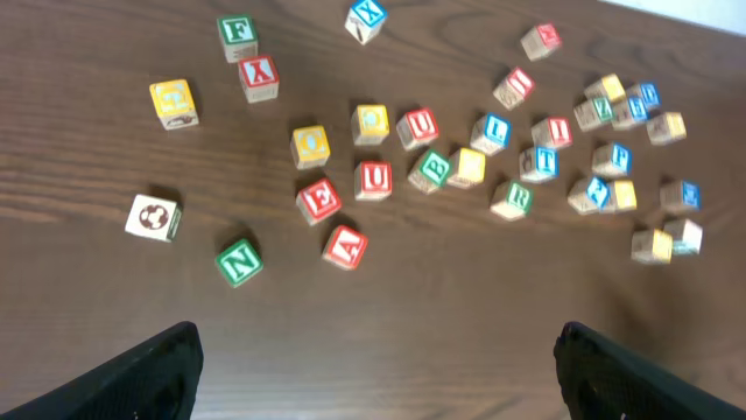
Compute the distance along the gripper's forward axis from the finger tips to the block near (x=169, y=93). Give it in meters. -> Approximately 0.265 m
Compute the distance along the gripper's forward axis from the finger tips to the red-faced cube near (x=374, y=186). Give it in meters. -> Approximately 0.267 m
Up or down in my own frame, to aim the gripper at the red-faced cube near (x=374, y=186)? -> Down
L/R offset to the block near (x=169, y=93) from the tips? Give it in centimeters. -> 17.9 cm to the left
